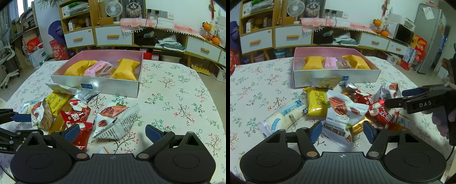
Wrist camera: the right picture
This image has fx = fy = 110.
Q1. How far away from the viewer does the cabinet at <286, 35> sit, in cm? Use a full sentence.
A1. The camera sees the cabinet at <286, 35> at a depth of 73.9 centimetres.

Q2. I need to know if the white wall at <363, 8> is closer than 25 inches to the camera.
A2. no

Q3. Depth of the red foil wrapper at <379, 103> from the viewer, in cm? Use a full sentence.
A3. The range from the camera to the red foil wrapper at <379, 103> is 21.4 centimetres.

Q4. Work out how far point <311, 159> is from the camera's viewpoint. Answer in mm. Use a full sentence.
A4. The distance between the lens and point <311, 159> is 55 millimetres.

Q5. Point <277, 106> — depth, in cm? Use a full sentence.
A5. Point <277, 106> has a depth from the camera of 19.4 centimetres.

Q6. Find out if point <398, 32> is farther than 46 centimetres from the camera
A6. yes

